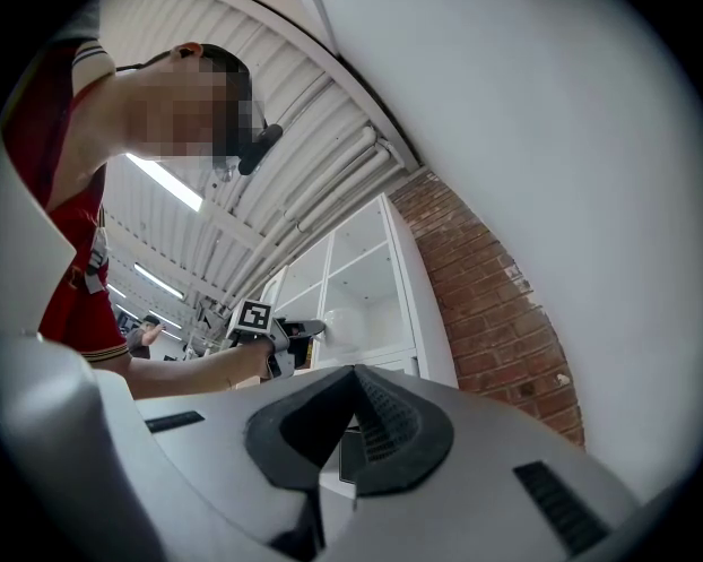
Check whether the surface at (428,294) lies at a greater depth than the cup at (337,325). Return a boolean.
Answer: true
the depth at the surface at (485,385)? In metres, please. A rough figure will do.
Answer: roughly 0.36 m
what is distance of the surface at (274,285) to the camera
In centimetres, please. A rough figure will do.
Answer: roughly 106 cm
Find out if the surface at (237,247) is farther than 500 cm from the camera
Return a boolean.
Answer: false
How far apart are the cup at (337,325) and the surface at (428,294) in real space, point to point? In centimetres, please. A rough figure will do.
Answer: roughly 29 cm
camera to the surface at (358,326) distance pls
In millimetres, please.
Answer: roughly 395 mm
